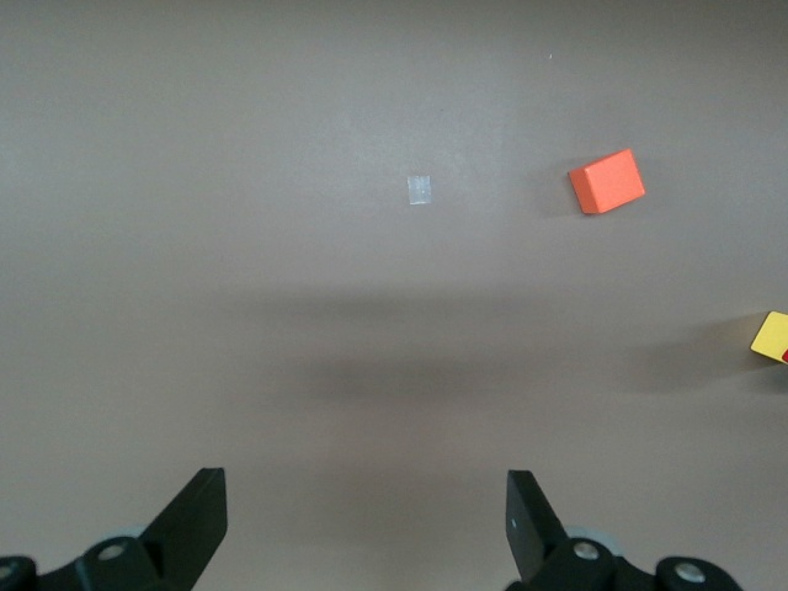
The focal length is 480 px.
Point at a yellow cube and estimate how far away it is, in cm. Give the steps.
Location: (770, 344)
Edge pixels: (769, 314), (769, 356)
Size in pixels = 356 - 314 = 42 px
True size: about 4.7 cm
Distance = focal length * true size / size in pixels = 480 * 4.7 / 42 = 53.7 cm
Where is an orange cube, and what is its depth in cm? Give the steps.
Location: (606, 184)
Edge pixels: (598, 159), (617, 206)
Size in pixels = sqrt((617 - 598)^2 + (206 - 159)^2) = 51 px
True size: about 5.1 cm
Distance = focal length * true size / size in pixels = 480 * 5.1 / 51 = 48.0 cm
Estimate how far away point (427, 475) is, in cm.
58.4
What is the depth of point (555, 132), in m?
0.501
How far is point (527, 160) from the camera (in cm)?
50.7
